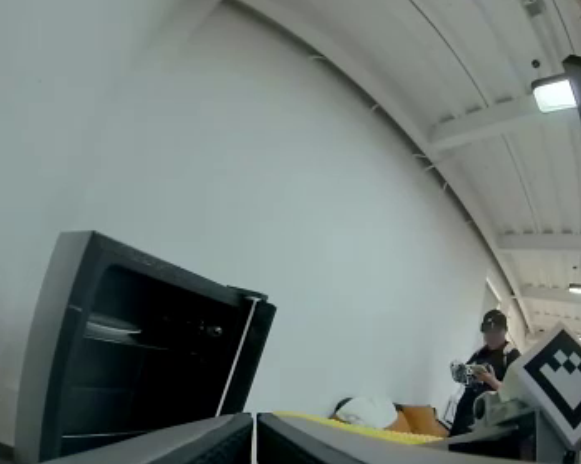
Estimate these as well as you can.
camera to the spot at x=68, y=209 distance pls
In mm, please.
778 mm.

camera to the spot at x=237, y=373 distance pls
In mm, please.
481 mm.

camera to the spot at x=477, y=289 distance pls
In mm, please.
2656 mm.

